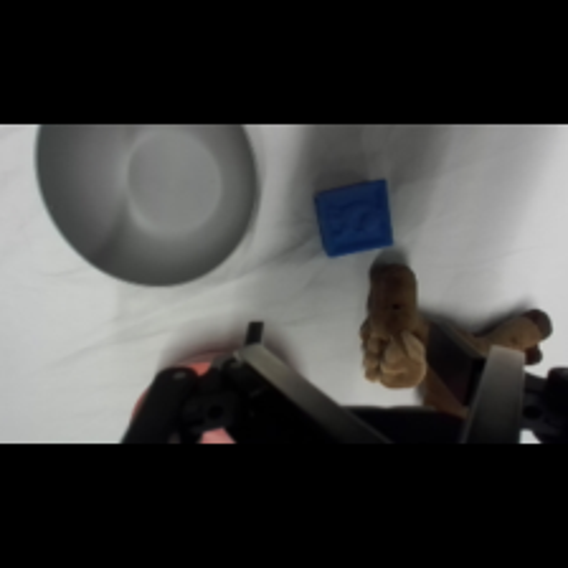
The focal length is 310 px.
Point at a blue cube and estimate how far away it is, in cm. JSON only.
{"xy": [353, 219], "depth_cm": 26.0}
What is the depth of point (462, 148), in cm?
28.8
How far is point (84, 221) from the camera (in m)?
0.274
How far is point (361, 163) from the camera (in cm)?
29.3
